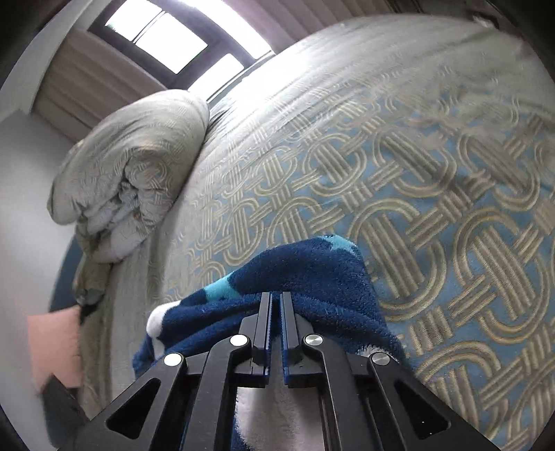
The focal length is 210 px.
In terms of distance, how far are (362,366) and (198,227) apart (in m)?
0.304

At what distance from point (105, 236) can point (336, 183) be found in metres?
0.797

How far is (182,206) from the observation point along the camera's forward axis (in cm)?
41.7

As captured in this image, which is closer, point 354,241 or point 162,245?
point 354,241

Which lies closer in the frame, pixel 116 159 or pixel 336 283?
pixel 336 283

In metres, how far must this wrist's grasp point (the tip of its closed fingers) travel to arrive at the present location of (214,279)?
0.128

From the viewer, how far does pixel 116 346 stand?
0.395 meters

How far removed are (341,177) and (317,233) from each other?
2.24 inches

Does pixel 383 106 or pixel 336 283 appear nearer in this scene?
pixel 336 283

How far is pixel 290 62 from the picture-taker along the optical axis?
0.515 m

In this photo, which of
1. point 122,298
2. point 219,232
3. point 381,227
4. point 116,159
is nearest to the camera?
point 381,227

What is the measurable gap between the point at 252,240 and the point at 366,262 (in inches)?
4.81

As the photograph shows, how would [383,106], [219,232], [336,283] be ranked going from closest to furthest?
[336,283] < [383,106] < [219,232]

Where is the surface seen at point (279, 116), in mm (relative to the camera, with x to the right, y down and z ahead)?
(0, -215, 324)

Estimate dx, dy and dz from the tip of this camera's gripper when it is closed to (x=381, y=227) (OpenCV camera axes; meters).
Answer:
(0.068, -0.046, 0.005)

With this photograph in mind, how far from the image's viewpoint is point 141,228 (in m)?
0.497

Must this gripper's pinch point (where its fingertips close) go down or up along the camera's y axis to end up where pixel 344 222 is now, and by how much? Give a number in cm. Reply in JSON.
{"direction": "up", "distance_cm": 5.1}

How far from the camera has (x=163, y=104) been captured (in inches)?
19.40

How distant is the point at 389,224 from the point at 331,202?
5.6cm

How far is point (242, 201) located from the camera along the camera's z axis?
0.266 meters

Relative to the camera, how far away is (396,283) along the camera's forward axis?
0.368ft

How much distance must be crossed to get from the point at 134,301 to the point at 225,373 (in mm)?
466

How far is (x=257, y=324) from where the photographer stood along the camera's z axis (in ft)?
0.291

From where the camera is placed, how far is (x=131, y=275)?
477 millimetres

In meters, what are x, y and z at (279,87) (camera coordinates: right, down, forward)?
(0.000, -0.364, 0.413)

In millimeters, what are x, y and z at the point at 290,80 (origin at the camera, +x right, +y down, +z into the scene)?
(26, -380, 400)

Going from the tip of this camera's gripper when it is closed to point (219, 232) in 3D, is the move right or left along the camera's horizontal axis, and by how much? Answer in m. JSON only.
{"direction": "left", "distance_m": 0.079}
